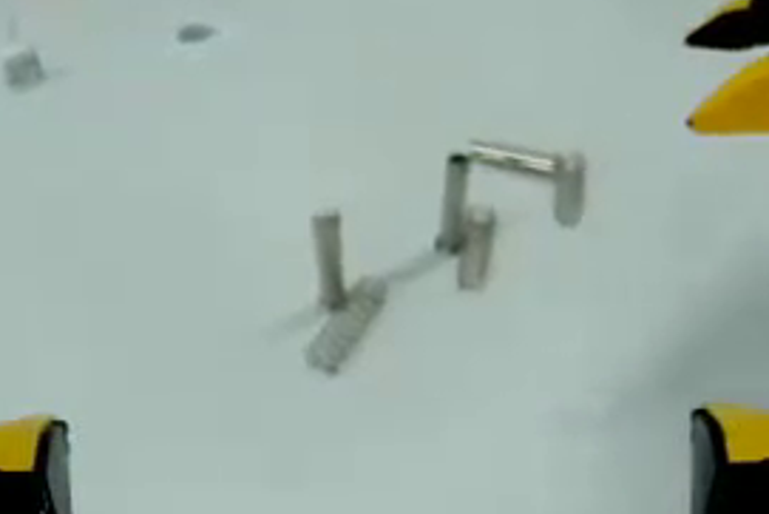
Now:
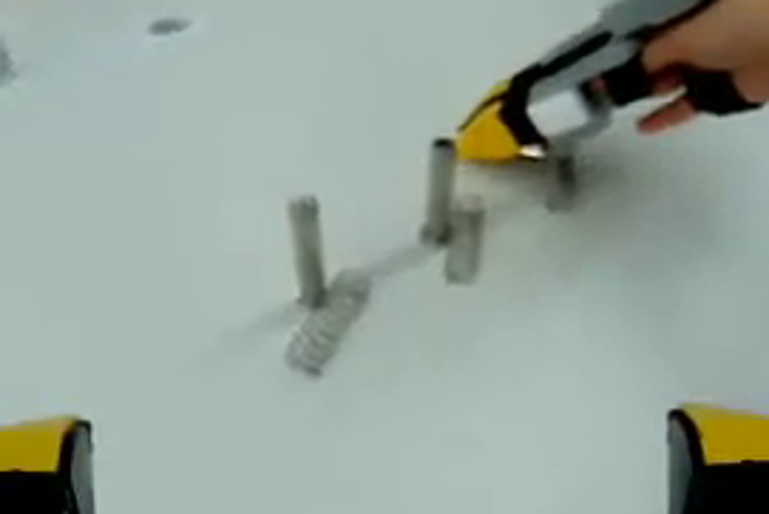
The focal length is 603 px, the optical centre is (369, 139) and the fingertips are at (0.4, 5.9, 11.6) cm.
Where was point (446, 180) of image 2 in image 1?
[461, 192]
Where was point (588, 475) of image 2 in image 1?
[597, 473]
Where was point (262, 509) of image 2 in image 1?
[280, 499]
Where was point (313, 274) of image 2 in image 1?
[333, 280]
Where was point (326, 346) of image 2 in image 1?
[345, 347]
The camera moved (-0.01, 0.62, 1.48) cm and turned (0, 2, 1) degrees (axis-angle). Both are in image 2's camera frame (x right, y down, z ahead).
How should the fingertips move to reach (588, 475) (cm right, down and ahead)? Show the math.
Same point in image 1: (597, 473)
Lens distortion: too large to triangulate
Estimated depth ≈ 19.3 cm
Right of the camera ≈ 8.4 cm
Down from the camera ≈ 12.8 cm
Offset = (right, down, depth) - fingertips = (8.4, 12.8, 19.3) - (0.4, 5.9, 11.6) = (8.0, 6.9, 7.7) cm
Would closing now pinch that exact spot? no
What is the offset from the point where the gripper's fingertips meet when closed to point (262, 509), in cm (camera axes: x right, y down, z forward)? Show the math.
Same point in image 1: (280, 499)
Lens distortion: too large to triangulate
Estimated depth ≈ 18.7 cm
Right of the camera ≈ -3.9 cm
Down from the camera ≈ 13.4 cm
Offset = (right, down, depth) - fingertips = (-3.9, 13.4, 18.7) - (0.4, 5.9, 11.6) = (-4.3, 7.5, 7.1) cm
Would closing now pinch that exact spot? no
